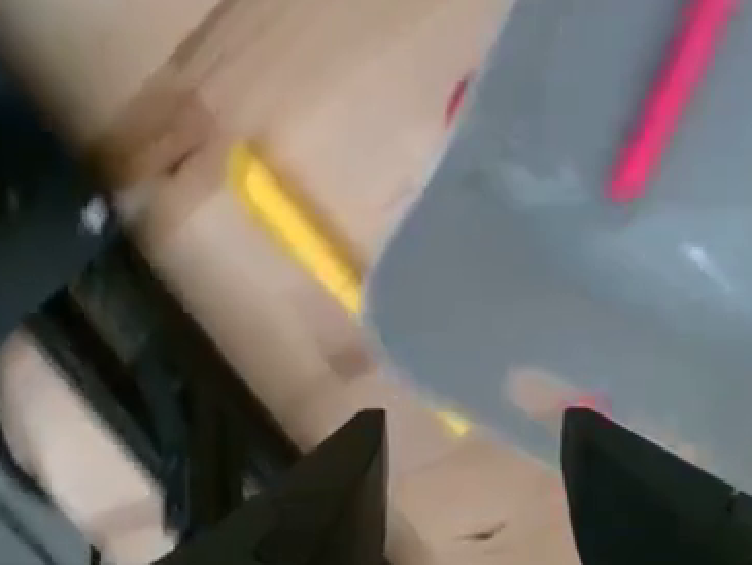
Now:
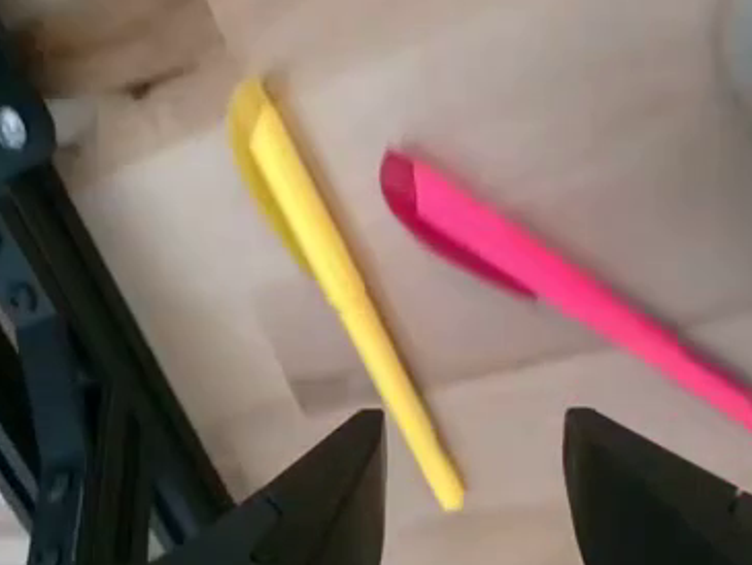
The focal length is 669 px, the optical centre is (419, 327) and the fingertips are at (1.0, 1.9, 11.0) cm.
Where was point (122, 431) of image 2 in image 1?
[210, 417]
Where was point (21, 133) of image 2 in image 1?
[99, 222]
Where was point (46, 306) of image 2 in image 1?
[142, 336]
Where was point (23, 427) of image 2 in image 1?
[151, 431]
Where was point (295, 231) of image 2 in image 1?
[291, 243]
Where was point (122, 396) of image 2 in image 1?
[206, 392]
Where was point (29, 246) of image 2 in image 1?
[124, 295]
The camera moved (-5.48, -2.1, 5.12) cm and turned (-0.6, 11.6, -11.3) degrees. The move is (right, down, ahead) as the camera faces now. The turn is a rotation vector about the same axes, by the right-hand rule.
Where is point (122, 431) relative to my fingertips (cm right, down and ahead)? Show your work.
Same point in image 1: (210, 417)
Lens distortion: small
Without the rotation = (210, 417) rotated by (0.6, -11.6, 11.3) degrees = (35, 357)
Shift in x = 35 − 122 = -87 px
Pixels from centre = 35 − 419 = -384 px
Depth = (focal length × move right − pixels from centre × move ahead) ÷ shift = (669 × (-5.48) − (-384) × 5.12) ÷ (-87) = (-3666.12 − (-1966.08)) ÷ (-87) = -1700.04 ÷ (-87) = 19.5 cm
Right of the camera = (x − centre x) × depth ÷ focal length = (122 − 419) × 19.5 ÷ 669 = -8.7 cm
Down from the camera = (y − centre y) × depth ÷ focal length = (431 − 327) × 19.5 ÷ 669 = 3.0 cm
Offset = (right, down, depth) − fingertips = (-8.7, 3.0, 19.5) − (1.0, 1.9, 11.0) = (-9.7, 1.1, 8.5) cm
Between the fingers? no
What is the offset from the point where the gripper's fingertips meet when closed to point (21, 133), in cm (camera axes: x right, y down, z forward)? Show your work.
Same point in image 1: (99, 222)
Lens distortion: small
Without the rotation = (99, 222) rotated by (0.6, -11.6, 11.3) degrees = (-55, 118)
Shift in x = -55 − 21 = -76 px
Pixels from centre = -55 − 419 = -474 px
Depth = (focal length × move right − pixels from centre × move ahead) ÷ shift = (669 × (-5.48) − (-474) × 5.12) ÷ (-76) = (-3666.12 − (-2426.88)) ÷ (-76) = -1239.24 ÷ (-76) = 16.3 cm
Right of the camera = (x − centre x) × depth ÷ focal length = (21 − 419) × 16.3 ÷ 669 = -9.7 cm
Down from the camera = (y − centre y) × depth ÷ focal length = (133 − 327) × 16.3 ÷ 669 = -4.7 cm
Offset = (right, down, depth) − fingertips = (-9.7, -4.7, 16.3) − (1.0, 1.9, 11.0) = (-10.7, -6.6, 5.3) cm
Between the fingers? no
